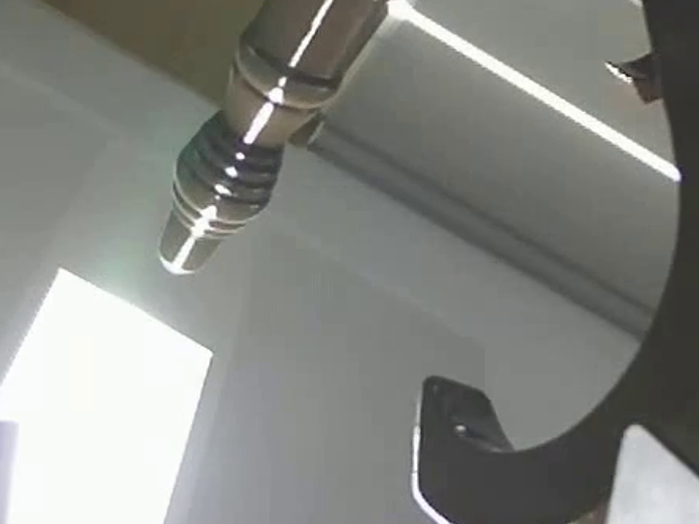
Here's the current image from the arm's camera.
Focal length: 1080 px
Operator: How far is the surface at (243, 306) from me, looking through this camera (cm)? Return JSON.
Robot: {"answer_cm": 141.6}
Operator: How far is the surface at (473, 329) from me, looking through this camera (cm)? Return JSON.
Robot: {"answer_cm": 259.9}
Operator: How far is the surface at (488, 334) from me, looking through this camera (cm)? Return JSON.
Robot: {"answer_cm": 261.3}
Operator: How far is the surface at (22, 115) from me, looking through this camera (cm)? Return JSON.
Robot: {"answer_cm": 143.3}
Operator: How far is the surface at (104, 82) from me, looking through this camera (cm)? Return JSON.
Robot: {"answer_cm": 245.4}
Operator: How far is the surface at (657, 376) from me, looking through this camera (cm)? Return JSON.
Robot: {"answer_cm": 18.6}
